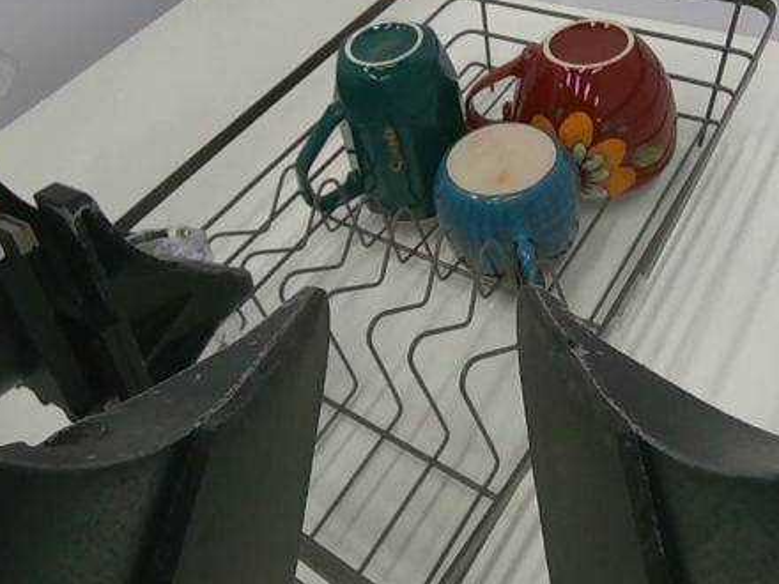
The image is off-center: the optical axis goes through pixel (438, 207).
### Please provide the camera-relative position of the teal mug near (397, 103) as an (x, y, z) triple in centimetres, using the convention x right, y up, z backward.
(-2.4, 6.0, -40.0)

